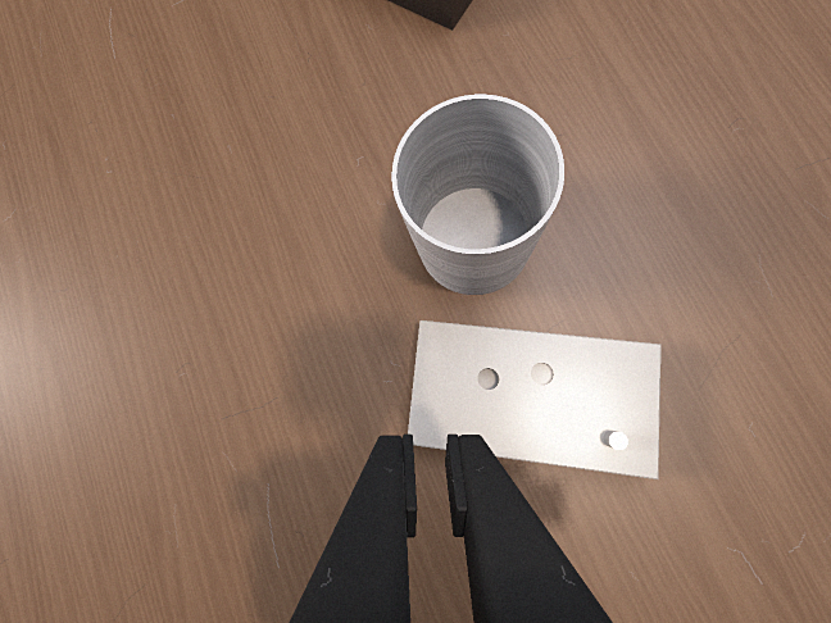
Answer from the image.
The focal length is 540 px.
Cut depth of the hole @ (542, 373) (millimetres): 3 mm
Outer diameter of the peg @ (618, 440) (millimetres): 6 mm
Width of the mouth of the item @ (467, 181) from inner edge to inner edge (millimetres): 49 mm
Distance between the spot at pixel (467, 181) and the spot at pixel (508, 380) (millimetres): 86 mm
